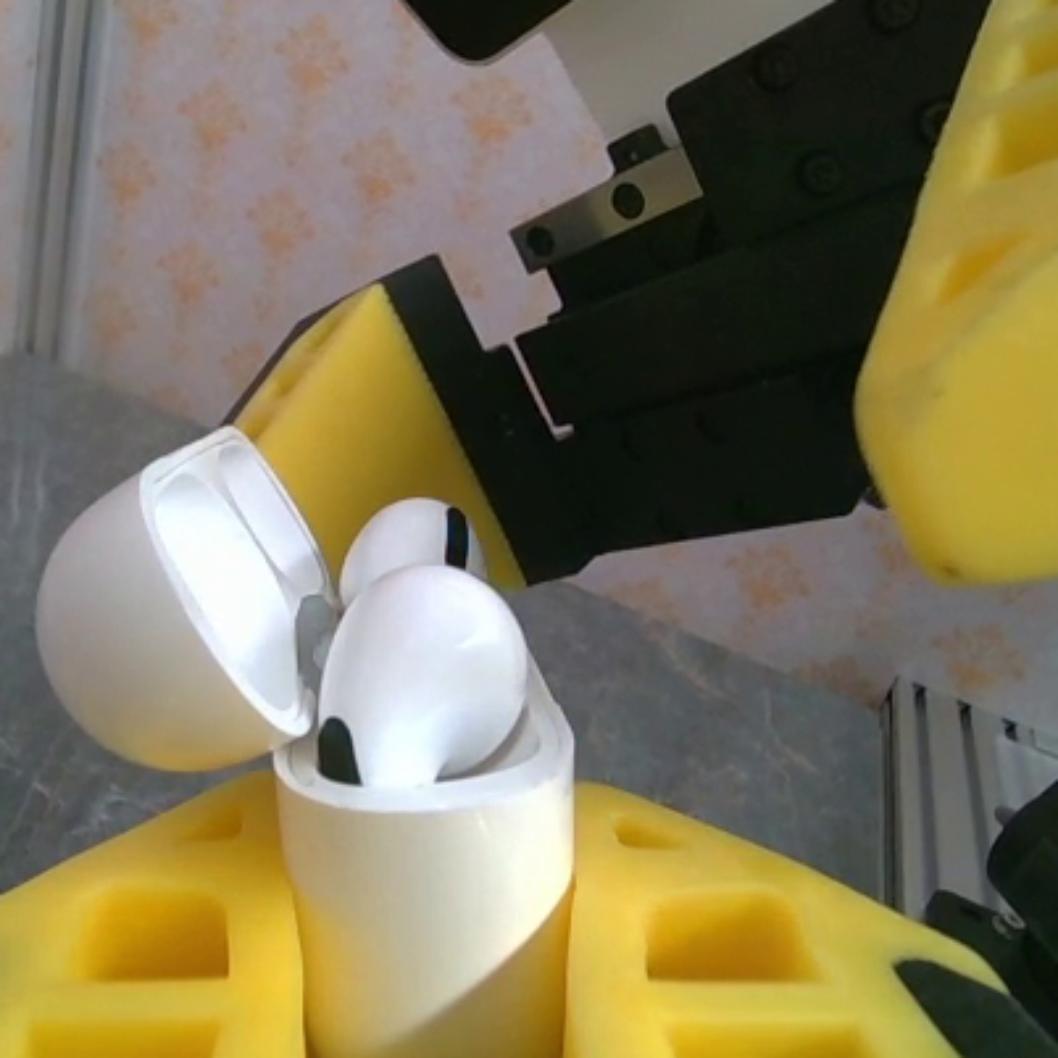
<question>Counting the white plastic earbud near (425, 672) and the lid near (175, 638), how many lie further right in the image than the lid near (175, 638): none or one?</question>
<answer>one</answer>
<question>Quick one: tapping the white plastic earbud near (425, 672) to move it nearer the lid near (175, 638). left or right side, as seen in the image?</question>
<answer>right</answer>
